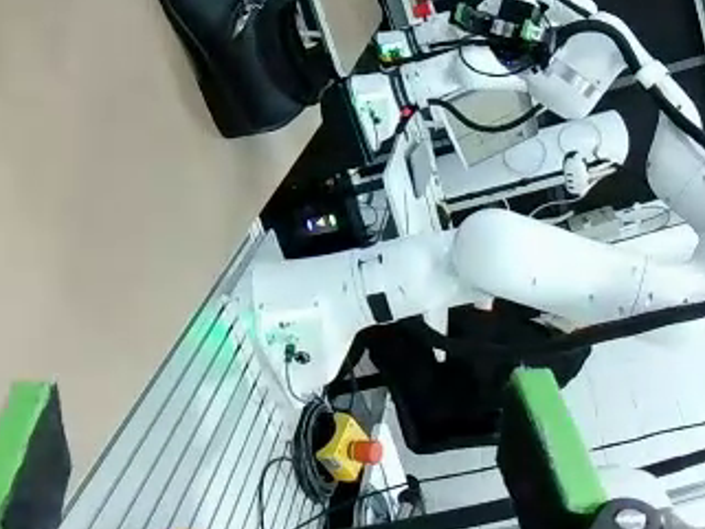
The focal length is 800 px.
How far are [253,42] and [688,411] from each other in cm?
304.3

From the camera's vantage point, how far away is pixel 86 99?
0.53 metres

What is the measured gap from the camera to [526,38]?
1083 millimetres

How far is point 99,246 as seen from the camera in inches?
20.23

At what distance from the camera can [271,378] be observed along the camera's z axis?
108.1cm

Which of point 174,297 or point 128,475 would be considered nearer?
point 174,297

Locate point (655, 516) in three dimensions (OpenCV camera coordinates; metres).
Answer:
(0.042, 0.036, 0.102)

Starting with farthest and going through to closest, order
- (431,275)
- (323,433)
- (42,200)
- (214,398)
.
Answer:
(323,433) > (431,275) > (214,398) > (42,200)

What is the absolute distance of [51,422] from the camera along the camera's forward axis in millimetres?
131

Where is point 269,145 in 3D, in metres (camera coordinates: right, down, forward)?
(-0.097, -0.137, 0.915)

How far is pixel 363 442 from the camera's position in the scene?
1.16 metres

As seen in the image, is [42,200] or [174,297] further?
[174,297]

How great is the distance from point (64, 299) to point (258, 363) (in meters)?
0.62

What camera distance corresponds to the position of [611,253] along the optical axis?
39.29 inches

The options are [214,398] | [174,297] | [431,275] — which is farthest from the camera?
[431,275]

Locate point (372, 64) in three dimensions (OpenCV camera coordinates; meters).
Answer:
(0.065, -0.612, 2.396)

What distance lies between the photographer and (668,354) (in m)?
3.55

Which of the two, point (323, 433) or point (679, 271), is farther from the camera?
point (323, 433)

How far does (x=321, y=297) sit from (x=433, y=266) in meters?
0.15

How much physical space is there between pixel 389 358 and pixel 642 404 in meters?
1.33

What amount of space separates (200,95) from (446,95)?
145.2 cm

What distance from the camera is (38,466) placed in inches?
4.78

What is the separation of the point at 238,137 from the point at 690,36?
3906mm
